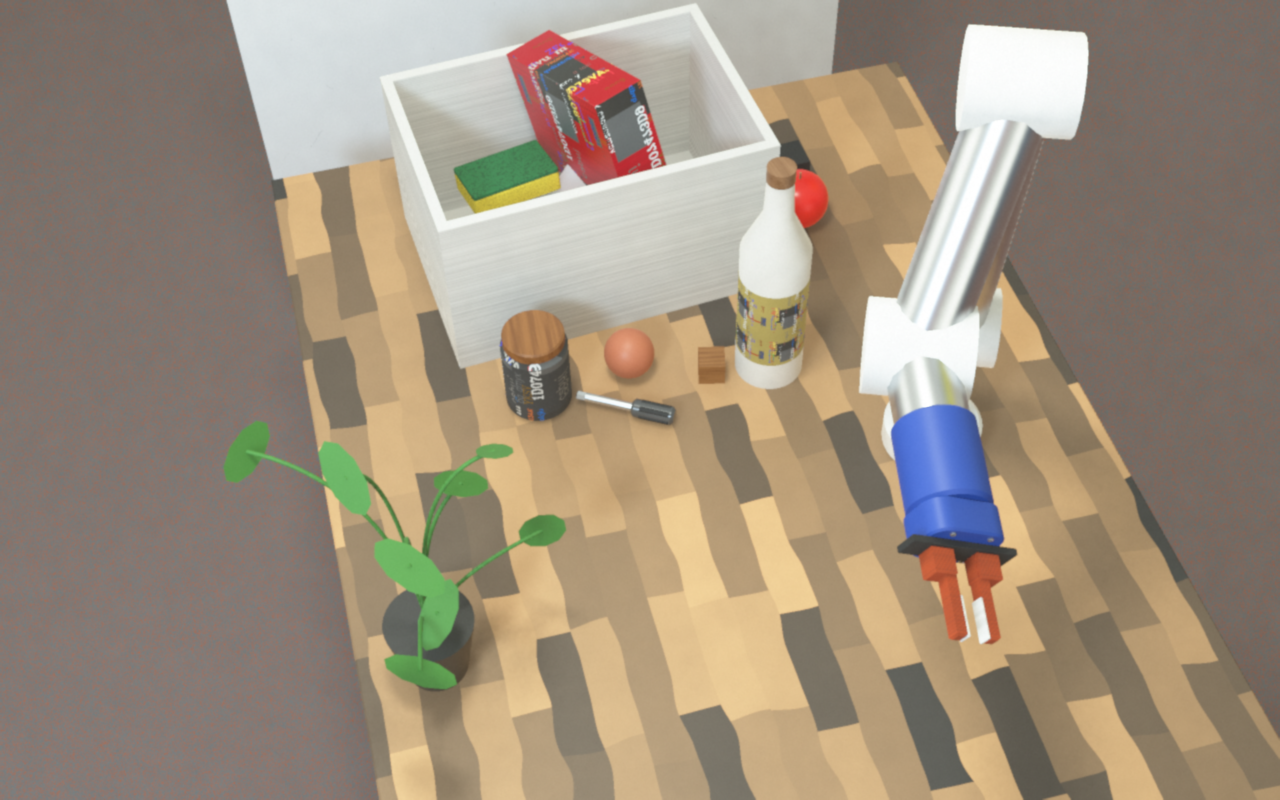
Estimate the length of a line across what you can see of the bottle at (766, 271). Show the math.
Actual span ~ 7.4 cm
Endpoints: (739, 269), (809, 276)
Span in the image = sqrt((809 - 739)**2 + (276 - 269)**2) = 70 px
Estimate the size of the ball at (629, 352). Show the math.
Actual span ~ 5.4 cm
Endpoints: (629, 328), (629, 377)
Span in the image = 377 - 328 = 49 px
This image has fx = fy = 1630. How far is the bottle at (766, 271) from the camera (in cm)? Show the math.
Distance from the camera = focal length * actual span / span in the image = 1630 * 7.4 / 70 = 172.3 cm
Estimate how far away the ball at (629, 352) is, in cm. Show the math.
Distance from the camera = focal length * actual span / span in the image = 1630 * 5.4 / 49 = 179.6 cm
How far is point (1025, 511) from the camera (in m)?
1.711
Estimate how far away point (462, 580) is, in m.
1.526
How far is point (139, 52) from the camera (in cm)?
321.0
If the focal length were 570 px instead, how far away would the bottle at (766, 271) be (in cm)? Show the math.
Distance from the camera = focal length * actual span / span in the image = 570 * 7.4 / 70 = 60.3 cm
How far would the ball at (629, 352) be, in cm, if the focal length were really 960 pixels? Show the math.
Distance from the camera = focal length * actual span / span in the image = 960 * 5.4 / 49 = 105.8 cm
